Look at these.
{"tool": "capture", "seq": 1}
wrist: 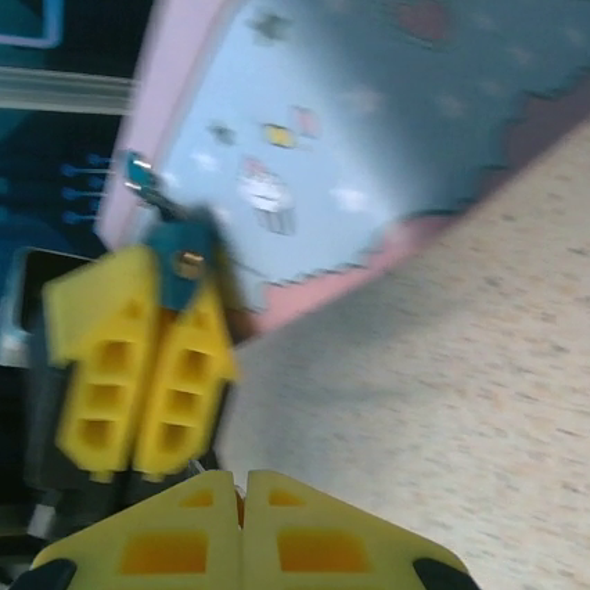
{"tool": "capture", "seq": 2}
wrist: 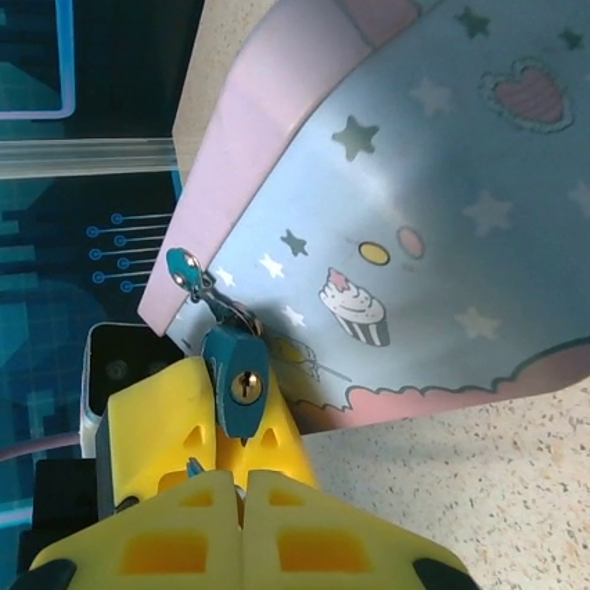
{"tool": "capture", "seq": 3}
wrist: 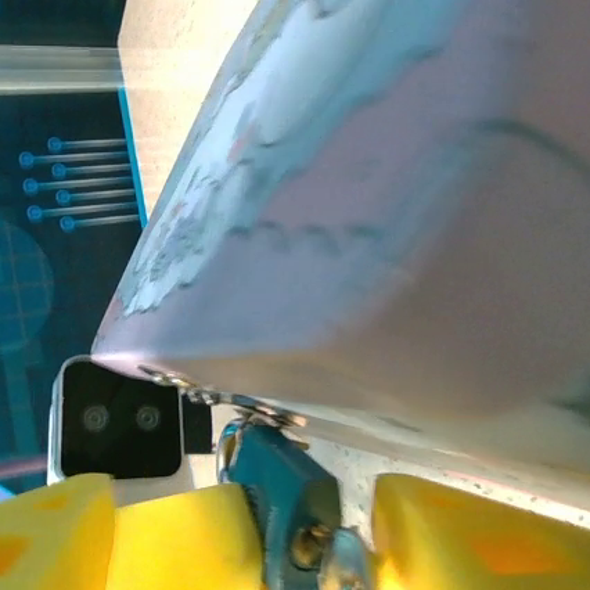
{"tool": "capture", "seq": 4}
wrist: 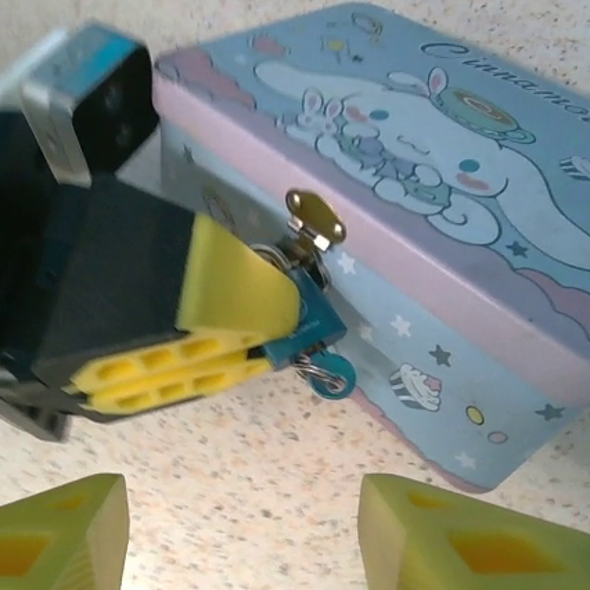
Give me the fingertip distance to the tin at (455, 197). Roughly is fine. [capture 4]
About 4 in from the tin at (455, 197).
